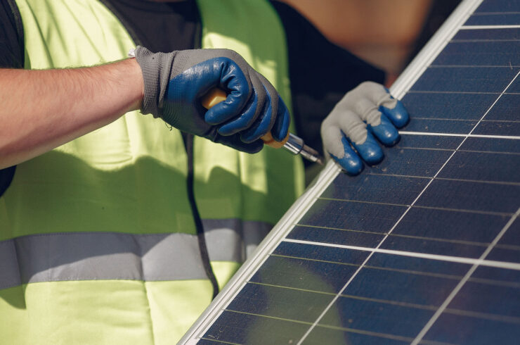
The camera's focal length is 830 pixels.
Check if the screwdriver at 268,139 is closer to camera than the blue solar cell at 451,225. no
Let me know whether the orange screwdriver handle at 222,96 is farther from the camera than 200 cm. no
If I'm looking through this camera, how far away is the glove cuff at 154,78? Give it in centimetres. about 94.4 cm
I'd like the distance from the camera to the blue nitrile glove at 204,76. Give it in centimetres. about 94.3 cm
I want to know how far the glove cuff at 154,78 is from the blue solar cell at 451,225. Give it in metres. about 0.367 m
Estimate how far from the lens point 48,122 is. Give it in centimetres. about 88.6 cm
